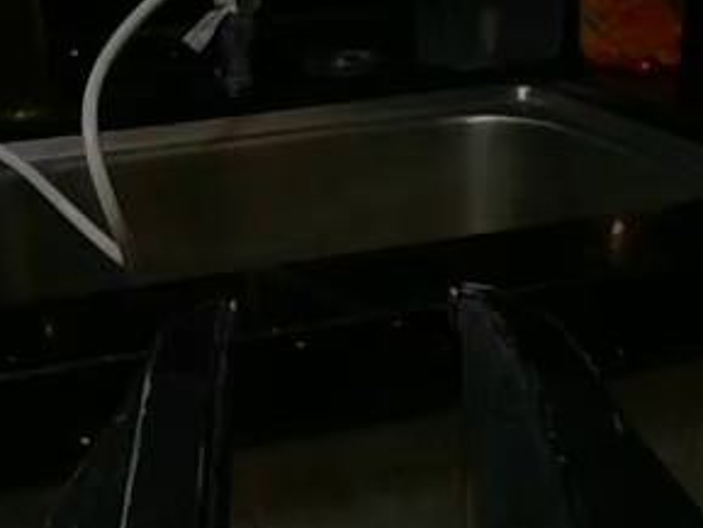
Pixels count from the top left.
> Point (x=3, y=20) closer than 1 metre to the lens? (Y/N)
Y.
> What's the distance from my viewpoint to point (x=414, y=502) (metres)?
0.48
